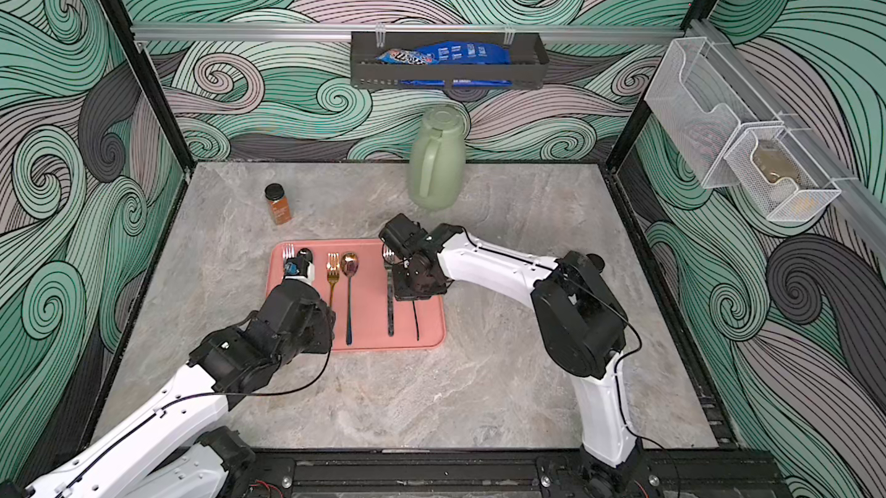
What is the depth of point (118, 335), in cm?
95.8
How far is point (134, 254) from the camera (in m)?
1.020
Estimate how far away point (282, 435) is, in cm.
79.8
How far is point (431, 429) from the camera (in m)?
0.807
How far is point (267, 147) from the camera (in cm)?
124.3
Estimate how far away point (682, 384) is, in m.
0.863
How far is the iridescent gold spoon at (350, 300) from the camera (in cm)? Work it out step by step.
Edge pixels: (350, 253), (350, 346)
Physical size ≈ 20.0 cm
Apparent size = 346 − 253 = 93 px
Focal length ≈ 450 px
Distance = focal length × physical size ÷ apparent size = 450 × 20.0 ÷ 93 = 96.8 cm
